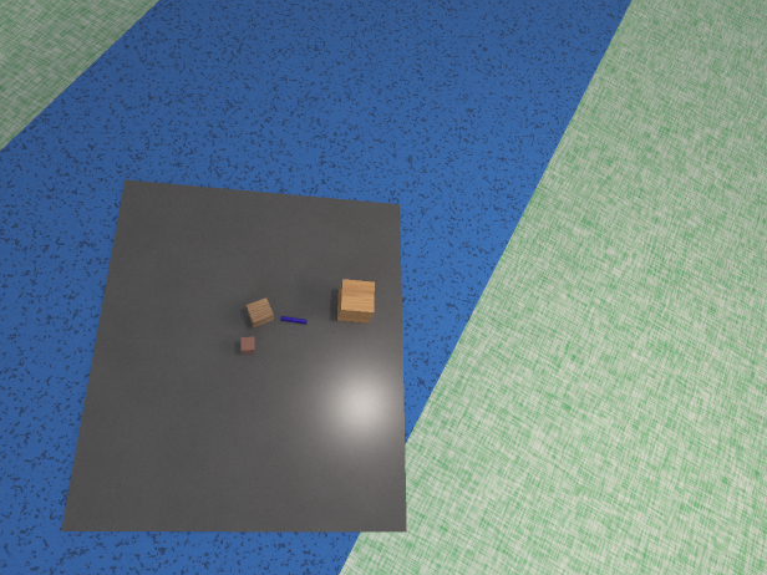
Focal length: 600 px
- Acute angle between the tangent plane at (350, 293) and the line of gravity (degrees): 90
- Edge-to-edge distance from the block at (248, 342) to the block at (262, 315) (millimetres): 21
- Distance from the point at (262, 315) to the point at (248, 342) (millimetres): 45
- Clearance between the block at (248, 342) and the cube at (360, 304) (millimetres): 128
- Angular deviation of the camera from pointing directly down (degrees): 25
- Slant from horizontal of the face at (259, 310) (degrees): 0
